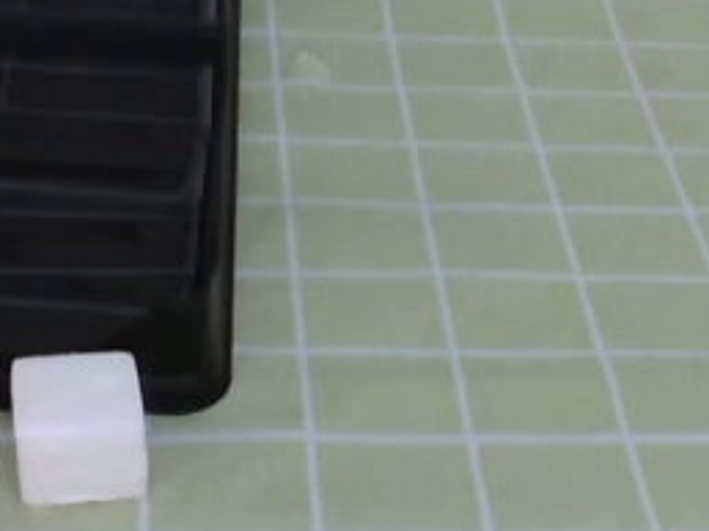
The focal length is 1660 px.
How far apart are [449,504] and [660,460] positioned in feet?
0.230

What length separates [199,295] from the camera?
0.479 m

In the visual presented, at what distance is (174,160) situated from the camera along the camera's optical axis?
0.566 metres

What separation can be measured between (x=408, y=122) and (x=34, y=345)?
21.0 centimetres

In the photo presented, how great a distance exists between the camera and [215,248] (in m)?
0.494

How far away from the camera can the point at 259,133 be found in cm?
62.0

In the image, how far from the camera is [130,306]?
0.474 metres

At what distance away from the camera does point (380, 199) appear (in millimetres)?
595

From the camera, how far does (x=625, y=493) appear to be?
0.488m

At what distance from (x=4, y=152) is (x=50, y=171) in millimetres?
18

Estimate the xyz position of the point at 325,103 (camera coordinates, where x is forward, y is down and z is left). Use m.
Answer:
(0.642, -0.062, 0.011)

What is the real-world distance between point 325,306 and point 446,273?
47mm

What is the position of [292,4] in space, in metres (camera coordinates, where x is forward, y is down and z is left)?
(0.697, -0.108, 0.026)

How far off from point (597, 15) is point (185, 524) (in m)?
0.348

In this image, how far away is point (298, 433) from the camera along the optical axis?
49.4cm

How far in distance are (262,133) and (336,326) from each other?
0.113m

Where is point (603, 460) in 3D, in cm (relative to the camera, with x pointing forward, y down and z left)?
(49.8, 5.9, -7.5)

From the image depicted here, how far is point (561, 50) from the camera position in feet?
2.263
